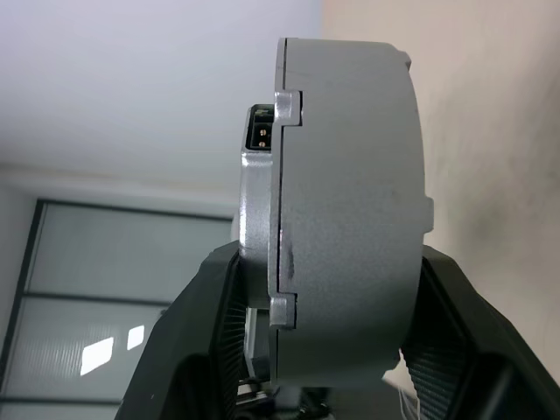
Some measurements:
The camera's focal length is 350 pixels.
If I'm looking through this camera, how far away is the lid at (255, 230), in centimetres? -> Maybe 8.2 centimetres.
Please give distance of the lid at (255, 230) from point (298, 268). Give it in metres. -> It's about 0.018 metres.
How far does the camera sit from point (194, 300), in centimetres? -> The depth is 6.9 centimetres.
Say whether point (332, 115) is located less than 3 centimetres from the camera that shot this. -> No.
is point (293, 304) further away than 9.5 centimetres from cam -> No.
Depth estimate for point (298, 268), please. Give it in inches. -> It's 2.7 inches away.
